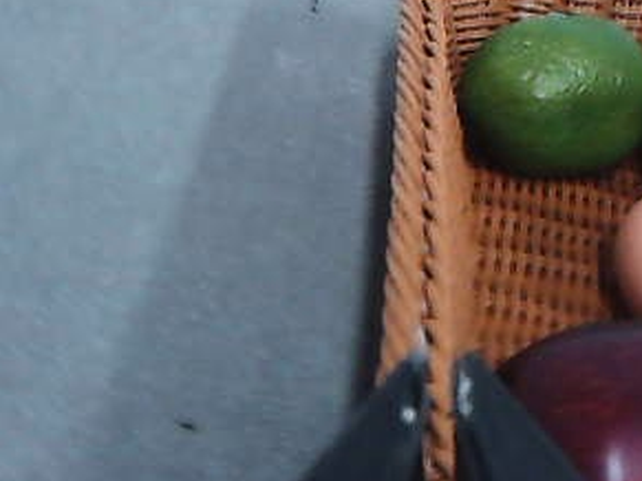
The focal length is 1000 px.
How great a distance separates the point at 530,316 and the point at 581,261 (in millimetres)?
39

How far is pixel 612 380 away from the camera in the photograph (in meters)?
0.202

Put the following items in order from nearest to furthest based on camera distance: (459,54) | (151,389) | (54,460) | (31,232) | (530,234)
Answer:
1. (54,460)
2. (151,389)
3. (31,232)
4. (530,234)
5. (459,54)

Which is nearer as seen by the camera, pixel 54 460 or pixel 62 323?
pixel 54 460

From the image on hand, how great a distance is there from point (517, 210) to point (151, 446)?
0.504ft

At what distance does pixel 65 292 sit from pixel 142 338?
0.027 meters

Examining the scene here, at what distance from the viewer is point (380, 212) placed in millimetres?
347

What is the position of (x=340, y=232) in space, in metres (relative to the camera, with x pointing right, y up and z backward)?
(0.007, 0.003, -0.335)

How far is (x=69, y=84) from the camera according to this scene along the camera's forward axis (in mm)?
373

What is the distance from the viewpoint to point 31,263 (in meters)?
0.301

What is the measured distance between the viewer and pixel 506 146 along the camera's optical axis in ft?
1.113

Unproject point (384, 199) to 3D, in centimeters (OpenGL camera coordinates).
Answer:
(2.2, 1.4, -35.4)

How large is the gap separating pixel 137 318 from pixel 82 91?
11.4cm

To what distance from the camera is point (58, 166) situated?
336mm

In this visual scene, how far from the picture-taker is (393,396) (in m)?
0.116

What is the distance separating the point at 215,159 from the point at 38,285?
0.083m

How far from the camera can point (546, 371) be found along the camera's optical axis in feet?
0.689

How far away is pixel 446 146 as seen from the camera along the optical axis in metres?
0.277

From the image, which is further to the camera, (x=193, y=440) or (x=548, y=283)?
(x=548, y=283)

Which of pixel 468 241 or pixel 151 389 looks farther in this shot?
pixel 468 241

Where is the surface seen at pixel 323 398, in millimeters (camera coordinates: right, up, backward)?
(1, -43, -280)

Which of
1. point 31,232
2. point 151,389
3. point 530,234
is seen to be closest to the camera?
point 151,389

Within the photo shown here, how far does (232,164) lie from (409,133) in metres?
0.099
